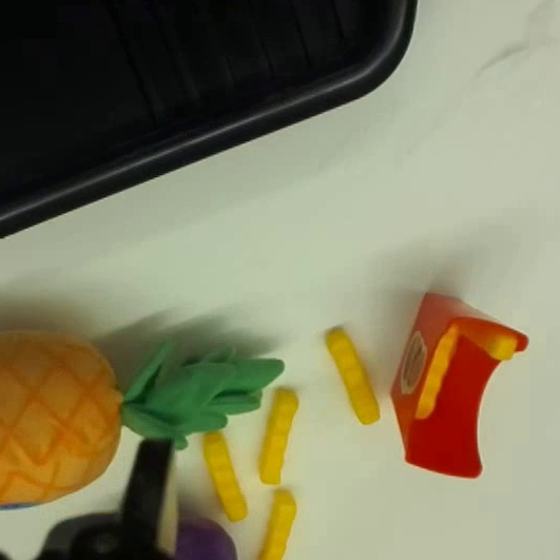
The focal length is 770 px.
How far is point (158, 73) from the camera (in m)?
0.351
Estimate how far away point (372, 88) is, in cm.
34.1
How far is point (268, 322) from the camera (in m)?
0.403
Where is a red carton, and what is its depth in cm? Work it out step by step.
Pixel: (459, 423)
Opposite edges: (421, 467), (477, 313)
Size in pixels = sqrt((477 - 421)^2 + (467 - 313)^2) = 164 px
Real size: about 7.6 cm
Depth = focal length * real size / size in pixels = 770 * 7.6 / 164 = 35.7 cm
